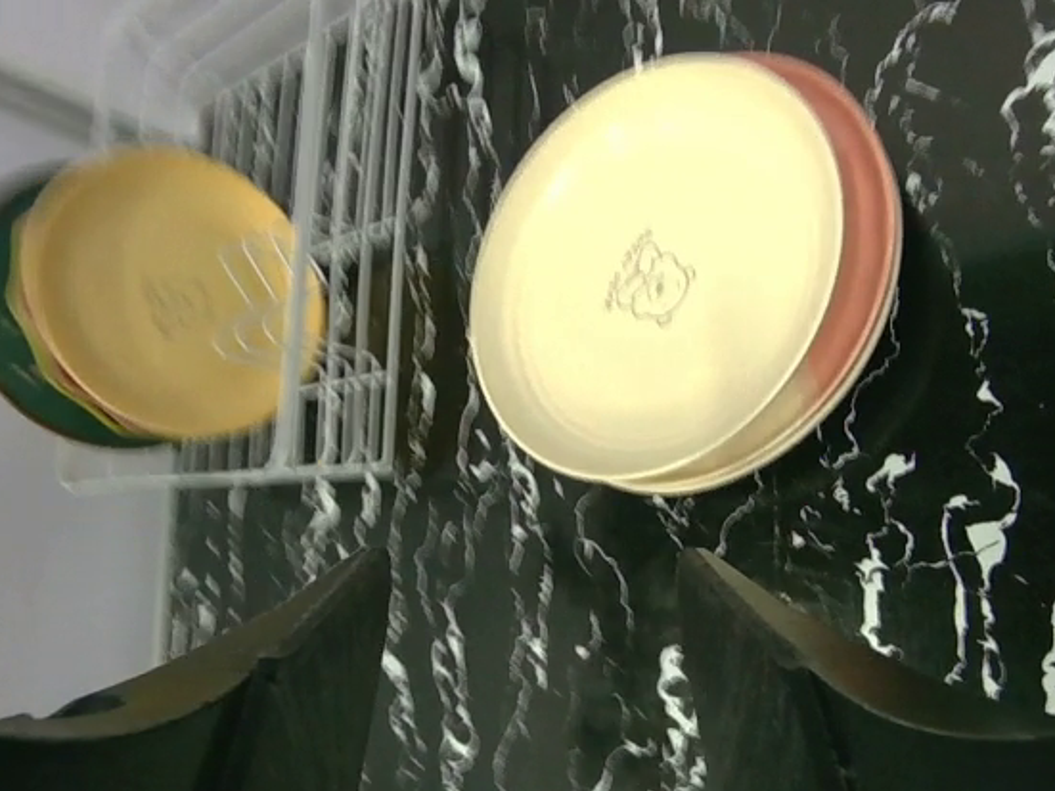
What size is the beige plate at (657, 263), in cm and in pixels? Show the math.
Actual span ≈ 19.5 cm
Edges: (562, 470), (751, 64)
Apparent span = √((751 − 562)² + (470 − 64)²) = 448 px
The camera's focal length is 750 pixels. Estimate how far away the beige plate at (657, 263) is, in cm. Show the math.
Depth = focal length × actual span ÷ apparent span = 750 × 19.5 ÷ 448 = 32.6 cm
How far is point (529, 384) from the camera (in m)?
0.40
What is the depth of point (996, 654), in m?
0.30
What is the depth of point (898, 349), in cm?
33.7
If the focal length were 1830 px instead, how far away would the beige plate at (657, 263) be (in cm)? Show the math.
Depth = focal length × actual span ÷ apparent span = 1830 × 19.5 ÷ 448 = 79.7 cm
